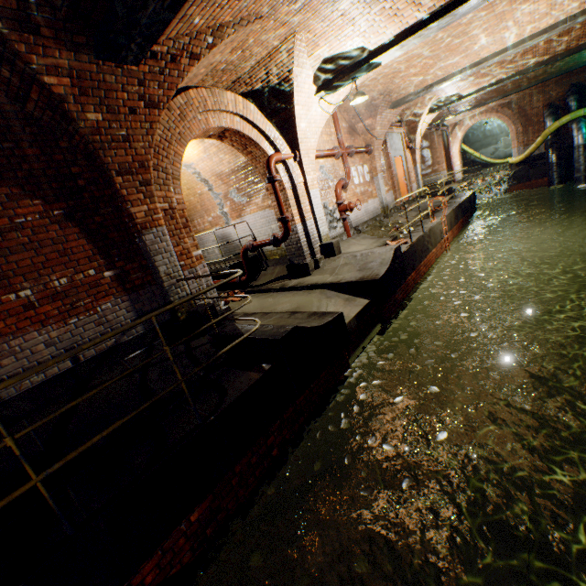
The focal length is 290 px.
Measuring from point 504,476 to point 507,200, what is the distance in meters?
19.3

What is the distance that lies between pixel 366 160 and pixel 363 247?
4.62 metres

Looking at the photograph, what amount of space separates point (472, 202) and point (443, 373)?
1097 cm

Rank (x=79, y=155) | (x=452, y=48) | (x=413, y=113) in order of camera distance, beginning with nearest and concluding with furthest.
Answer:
(x=79, y=155) < (x=452, y=48) < (x=413, y=113)

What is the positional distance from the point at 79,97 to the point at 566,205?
23.4 metres

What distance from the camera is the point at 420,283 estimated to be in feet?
28.5

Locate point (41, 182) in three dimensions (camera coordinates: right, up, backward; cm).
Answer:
(-346, 152, -403)

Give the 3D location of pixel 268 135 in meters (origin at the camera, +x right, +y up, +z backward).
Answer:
(-0.61, 3.92, -7.32)

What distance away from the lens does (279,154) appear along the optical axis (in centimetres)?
749

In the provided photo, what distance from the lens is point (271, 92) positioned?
262 inches

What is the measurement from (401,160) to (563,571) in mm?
14655

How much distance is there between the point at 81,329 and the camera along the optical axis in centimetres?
429

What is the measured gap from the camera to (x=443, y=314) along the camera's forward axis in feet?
35.1

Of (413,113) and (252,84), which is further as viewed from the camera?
(413,113)

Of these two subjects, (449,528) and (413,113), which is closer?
(449,528)

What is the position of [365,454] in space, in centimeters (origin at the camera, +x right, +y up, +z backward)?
(146, -325, -589)

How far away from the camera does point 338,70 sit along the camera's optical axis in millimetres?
6555

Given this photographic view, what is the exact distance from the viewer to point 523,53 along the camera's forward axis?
10625 mm

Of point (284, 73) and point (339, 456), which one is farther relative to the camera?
point (284, 73)

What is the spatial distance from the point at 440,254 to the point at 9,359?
38.5ft

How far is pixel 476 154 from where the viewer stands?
28.9 m

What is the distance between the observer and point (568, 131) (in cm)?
1839

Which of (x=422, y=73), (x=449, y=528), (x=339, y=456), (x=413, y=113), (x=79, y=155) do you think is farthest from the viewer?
(x=413, y=113)
